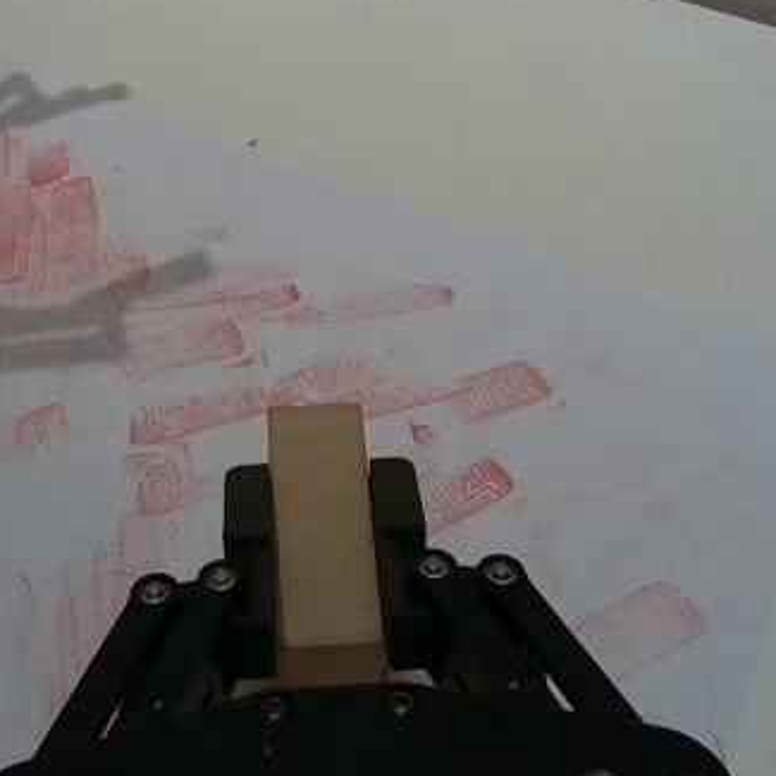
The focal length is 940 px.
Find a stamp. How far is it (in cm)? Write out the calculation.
Location: (318, 543)
Opposite edges: (274, 547), (377, 542)
Apparent span = sqrt((377 - 274)^2 + (547 - 542)^2) = 103 px
Actual span ≈ 1.7 cm
Distance = focal length * actual span / apparent span = 940 * 1.7 / 103 = 15.5 cm
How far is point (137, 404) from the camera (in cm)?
22.3
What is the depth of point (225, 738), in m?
0.108
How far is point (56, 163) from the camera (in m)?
0.283
